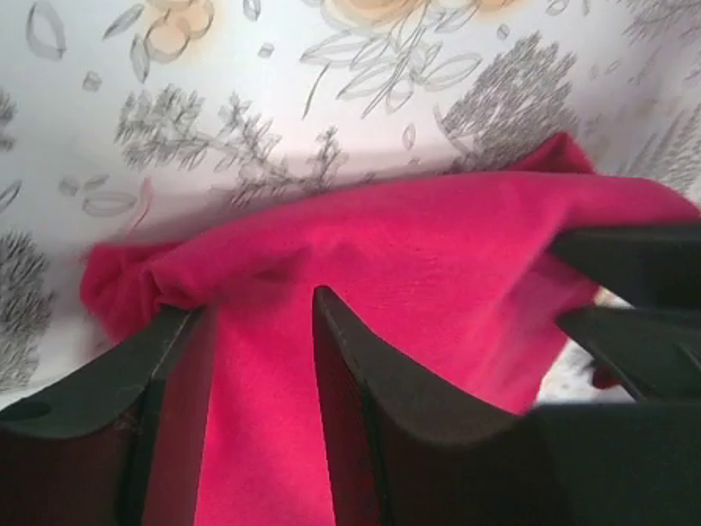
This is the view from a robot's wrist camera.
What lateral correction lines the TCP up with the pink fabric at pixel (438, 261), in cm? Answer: Right 5.1 cm
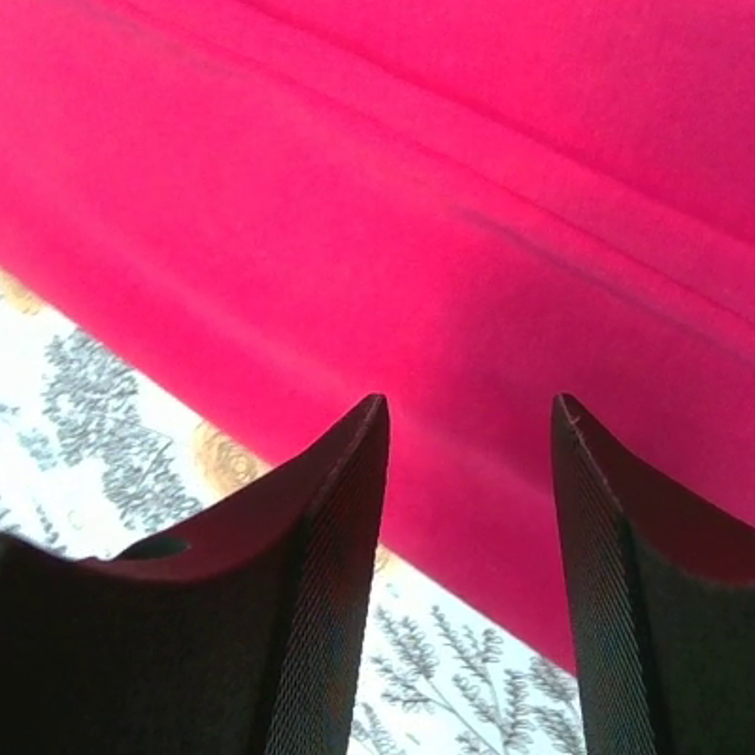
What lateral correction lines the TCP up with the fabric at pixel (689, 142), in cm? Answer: Right 4.4 cm
